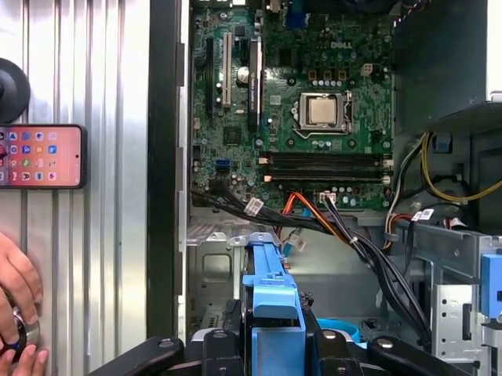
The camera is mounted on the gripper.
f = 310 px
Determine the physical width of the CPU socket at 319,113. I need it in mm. 48 mm
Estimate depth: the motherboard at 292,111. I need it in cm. 37.5 cm
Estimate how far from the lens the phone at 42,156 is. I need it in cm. 37.5 cm
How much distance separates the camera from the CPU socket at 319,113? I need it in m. 0.374 m
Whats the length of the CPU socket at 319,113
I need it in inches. 2.8 in
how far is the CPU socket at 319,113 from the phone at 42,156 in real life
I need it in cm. 34.1 cm
